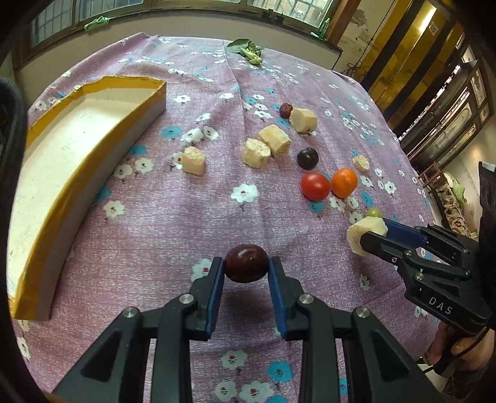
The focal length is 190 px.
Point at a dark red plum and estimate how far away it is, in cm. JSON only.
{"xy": [246, 263], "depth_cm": 10.9}
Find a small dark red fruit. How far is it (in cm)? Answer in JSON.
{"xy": [286, 109], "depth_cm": 25.4}
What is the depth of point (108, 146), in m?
0.127
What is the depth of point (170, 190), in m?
0.162
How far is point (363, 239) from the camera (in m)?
0.144
